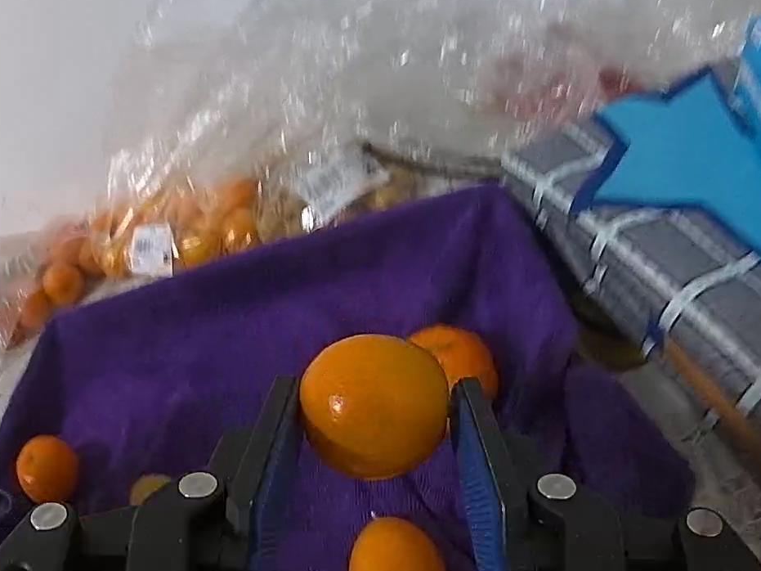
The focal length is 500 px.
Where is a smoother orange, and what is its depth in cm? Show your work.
Location: (459, 350)
Endpoints: (433, 325), (494, 396)
Span in pixels = √((494 − 433)² + (396 − 325)²) = 94 px
Real span ≈ 3.6 cm
Depth = focal length × real span / span in pixels = 500 × 3.6 / 94 = 19.1 cm
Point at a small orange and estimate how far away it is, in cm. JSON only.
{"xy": [47, 465], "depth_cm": 21.4}
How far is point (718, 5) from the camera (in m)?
0.295
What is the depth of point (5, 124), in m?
0.396
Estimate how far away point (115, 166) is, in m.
0.399
